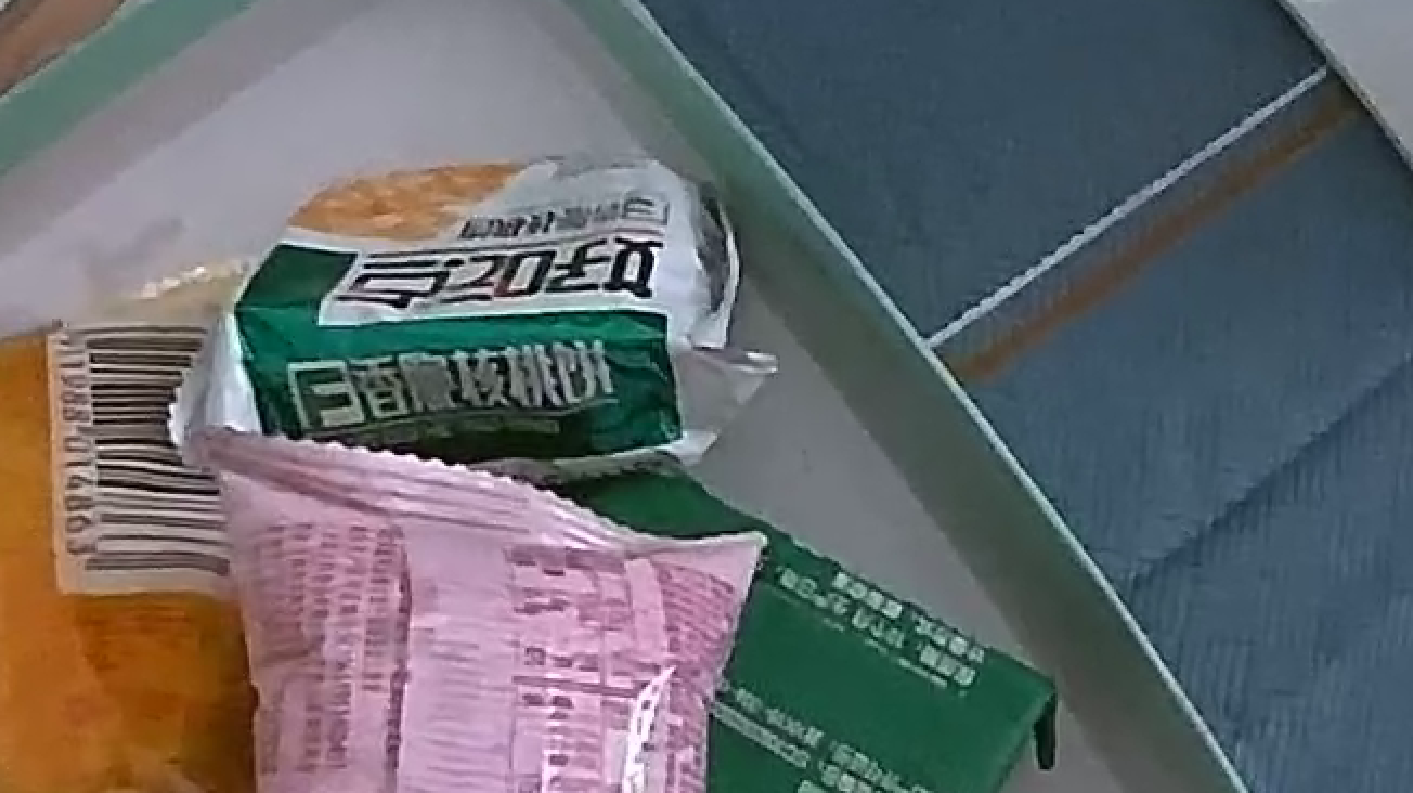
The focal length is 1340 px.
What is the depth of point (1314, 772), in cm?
16.5
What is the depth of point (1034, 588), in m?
0.167
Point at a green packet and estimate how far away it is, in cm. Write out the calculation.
Position in the image: (536, 321)
Opposite edges: (219, 319), (729, 319)
Apparent size = 729 - 219 = 510 px
True size ~ 6.4 cm
Distance from the camera = focal length * true size / apparent size = 1340 * 6.4 / 510 = 16.8 cm
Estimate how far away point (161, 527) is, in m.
0.162
